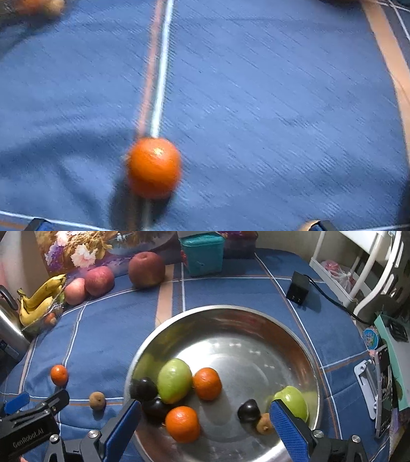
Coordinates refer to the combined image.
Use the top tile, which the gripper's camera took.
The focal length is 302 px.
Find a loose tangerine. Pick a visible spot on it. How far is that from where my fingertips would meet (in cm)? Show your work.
Where the fingertips would meet: pixel (177, 210), depth ≈ 13.1 cm
Loose tangerine: pixel (154, 168), depth ≈ 16.7 cm
Forward = object depth - fingertip depth = 16.7 - 13.1 = 3.6 cm
Right of the fingertips ≈ -1.3 cm
Down from the fingertips ≈ -1.5 cm
Distance = sqrt(forward^2 + right^2 + down^2) = sqrt(3.6^2 + (-1.3)^2 + (-1.5)^2) = 4.1 cm
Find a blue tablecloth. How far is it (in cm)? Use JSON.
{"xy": [272, 81], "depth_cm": 21.6}
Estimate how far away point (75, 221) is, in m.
0.186
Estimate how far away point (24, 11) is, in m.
0.261
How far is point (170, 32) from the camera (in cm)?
24.6
